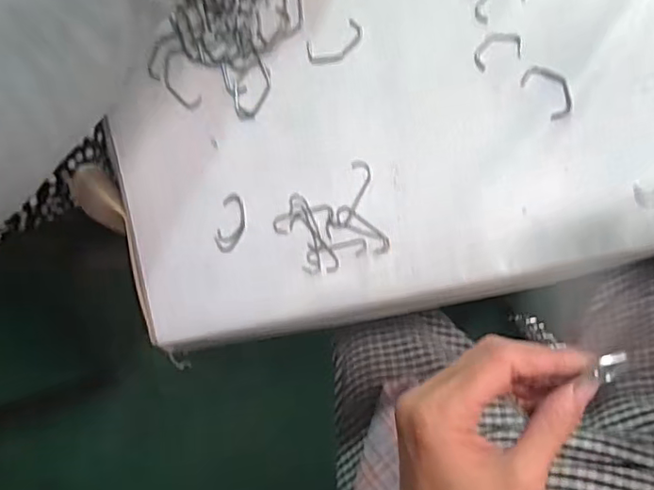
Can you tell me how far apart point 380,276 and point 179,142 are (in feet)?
0.539

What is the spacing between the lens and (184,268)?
1.358 ft

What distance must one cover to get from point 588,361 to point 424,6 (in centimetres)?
25.3

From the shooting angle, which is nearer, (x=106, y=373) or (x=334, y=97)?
(x=334, y=97)

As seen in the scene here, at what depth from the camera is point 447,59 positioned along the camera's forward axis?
0.374 m

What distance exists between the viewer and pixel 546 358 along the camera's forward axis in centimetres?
24.2

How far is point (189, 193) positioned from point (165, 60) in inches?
3.57

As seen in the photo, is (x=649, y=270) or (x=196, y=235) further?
(x=649, y=270)

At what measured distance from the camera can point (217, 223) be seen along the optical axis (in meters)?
0.409

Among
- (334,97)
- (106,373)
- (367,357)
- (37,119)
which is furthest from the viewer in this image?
(106,373)

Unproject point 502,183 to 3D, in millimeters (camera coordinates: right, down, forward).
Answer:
(114, -40, 362)

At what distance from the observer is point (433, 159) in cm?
37.4

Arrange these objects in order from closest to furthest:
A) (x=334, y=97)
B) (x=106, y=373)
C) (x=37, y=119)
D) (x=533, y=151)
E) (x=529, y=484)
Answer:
(x=529, y=484) → (x=37, y=119) → (x=533, y=151) → (x=334, y=97) → (x=106, y=373)

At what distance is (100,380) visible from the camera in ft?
5.087

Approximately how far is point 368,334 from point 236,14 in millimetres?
298

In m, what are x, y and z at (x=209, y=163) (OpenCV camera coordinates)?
(-0.076, -0.053, 0.410)

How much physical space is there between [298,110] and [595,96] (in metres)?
0.192

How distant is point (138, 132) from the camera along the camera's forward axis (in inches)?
16.70

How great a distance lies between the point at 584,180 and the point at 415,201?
108 mm

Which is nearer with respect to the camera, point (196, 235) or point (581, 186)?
point (581, 186)

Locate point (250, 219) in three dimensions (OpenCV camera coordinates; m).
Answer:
(-0.049, -0.016, 0.402)

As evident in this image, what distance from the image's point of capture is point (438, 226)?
370 mm

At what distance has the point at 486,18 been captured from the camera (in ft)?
1.209
